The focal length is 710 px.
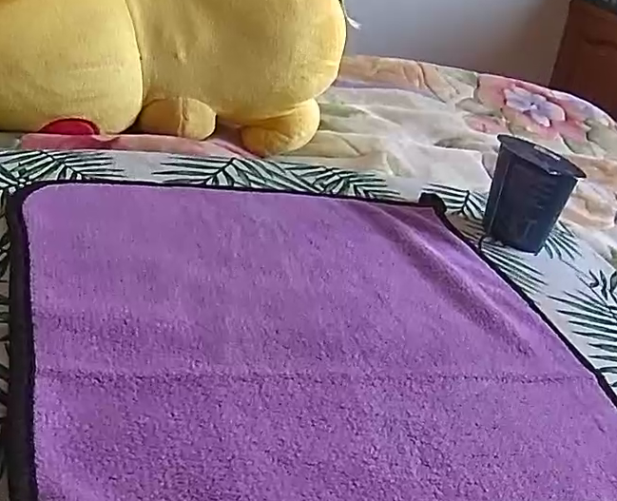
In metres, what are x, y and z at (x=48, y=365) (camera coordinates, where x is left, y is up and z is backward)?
(0.092, -0.039, -0.237)

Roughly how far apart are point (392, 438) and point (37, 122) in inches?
14.77

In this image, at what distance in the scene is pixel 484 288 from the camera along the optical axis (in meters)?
0.400

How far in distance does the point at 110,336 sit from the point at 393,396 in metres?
0.114

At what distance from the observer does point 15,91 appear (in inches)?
18.87

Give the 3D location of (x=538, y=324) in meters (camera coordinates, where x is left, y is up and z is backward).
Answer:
(-0.128, -0.035, -0.377)

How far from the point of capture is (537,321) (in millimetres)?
380

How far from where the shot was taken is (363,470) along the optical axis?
0.235 metres

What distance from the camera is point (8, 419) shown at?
0.686ft

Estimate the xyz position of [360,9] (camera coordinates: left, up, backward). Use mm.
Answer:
(-144, 588, -1647)

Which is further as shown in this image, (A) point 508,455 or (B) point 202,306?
(B) point 202,306

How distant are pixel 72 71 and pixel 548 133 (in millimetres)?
659

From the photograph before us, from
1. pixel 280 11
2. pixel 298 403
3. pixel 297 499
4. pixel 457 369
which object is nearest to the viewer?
pixel 297 499

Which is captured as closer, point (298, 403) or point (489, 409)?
point (298, 403)

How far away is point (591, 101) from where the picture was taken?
5.691 ft

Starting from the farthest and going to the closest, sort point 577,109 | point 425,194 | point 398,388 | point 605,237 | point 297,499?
point 577,109
point 605,237
point 425,194
point 398,388
point 297,499

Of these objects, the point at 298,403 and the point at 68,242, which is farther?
the point at 68,242

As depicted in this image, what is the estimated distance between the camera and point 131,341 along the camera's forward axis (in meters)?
0.265

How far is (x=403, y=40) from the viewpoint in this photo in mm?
1720

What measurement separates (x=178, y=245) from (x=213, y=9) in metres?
0.280

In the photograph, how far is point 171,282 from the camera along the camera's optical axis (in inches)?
12.31

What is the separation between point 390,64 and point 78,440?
2.659 ft

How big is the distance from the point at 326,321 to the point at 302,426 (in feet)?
0.240
